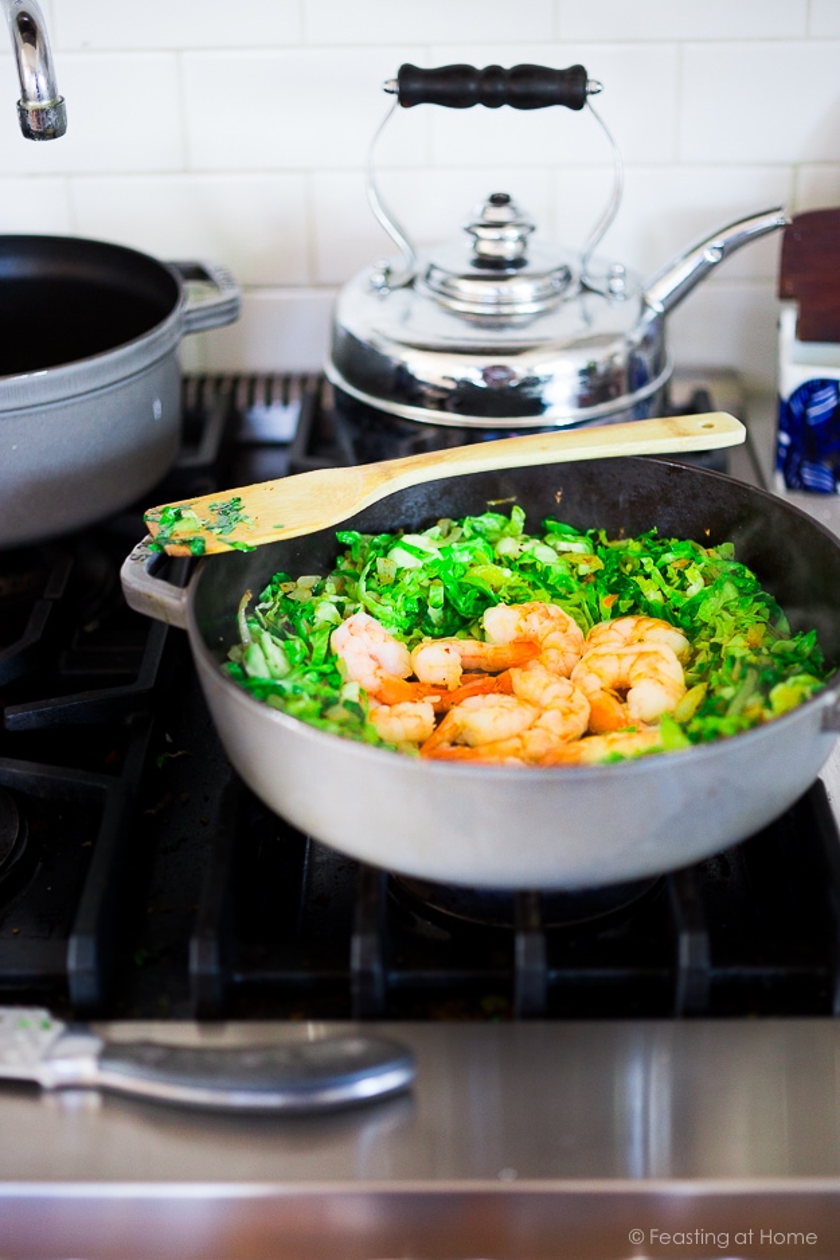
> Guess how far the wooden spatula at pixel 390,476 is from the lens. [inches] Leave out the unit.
35.0
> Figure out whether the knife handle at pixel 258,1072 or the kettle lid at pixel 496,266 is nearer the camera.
knife handle
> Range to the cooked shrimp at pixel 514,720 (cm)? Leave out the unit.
77.8
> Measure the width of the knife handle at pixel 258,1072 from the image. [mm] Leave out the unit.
24
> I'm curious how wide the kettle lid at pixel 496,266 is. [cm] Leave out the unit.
8.1
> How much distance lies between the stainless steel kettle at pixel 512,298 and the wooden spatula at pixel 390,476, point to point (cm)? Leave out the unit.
16.3
